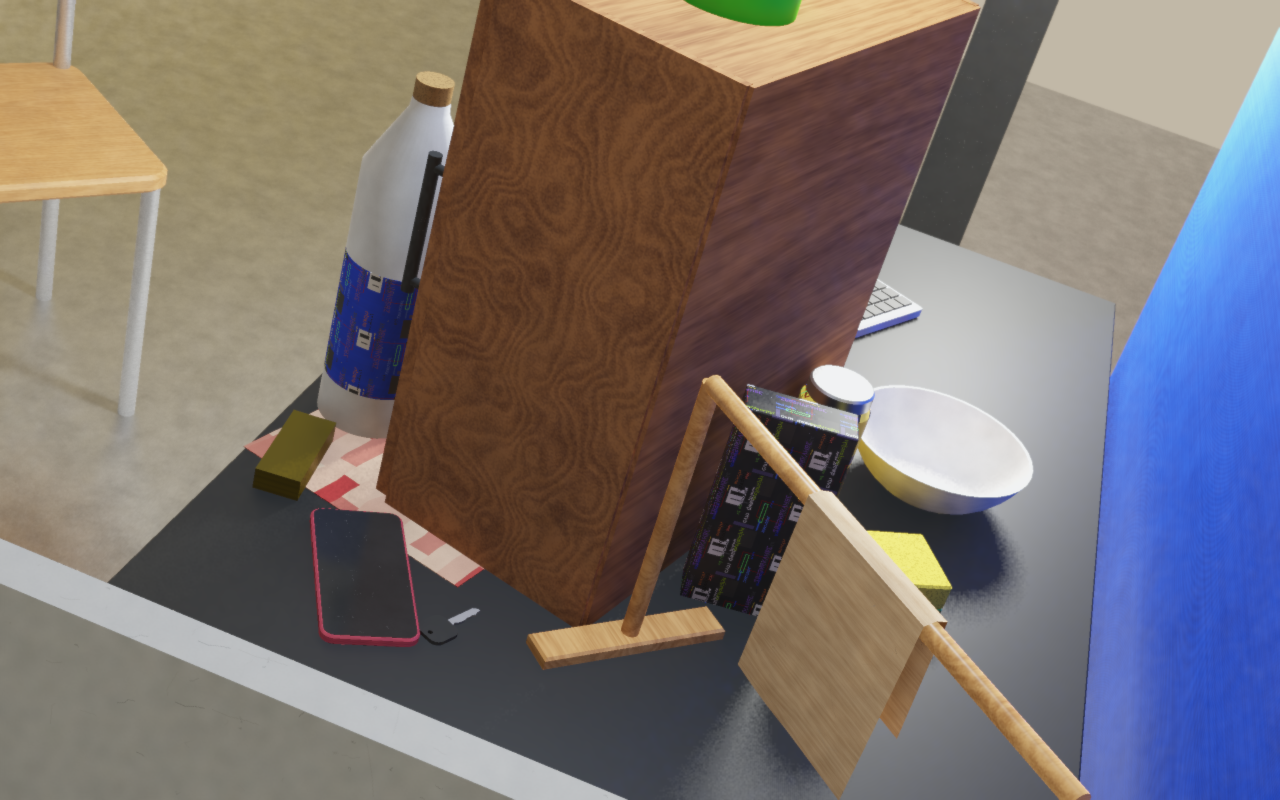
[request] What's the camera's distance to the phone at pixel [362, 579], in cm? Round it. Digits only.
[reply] 122
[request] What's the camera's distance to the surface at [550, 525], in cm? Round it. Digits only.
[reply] 123
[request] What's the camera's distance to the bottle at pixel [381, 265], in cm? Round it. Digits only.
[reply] 130
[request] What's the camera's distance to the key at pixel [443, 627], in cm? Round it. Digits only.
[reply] 121
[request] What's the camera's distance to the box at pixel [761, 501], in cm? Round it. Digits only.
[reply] 126
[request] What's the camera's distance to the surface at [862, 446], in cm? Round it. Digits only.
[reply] 149
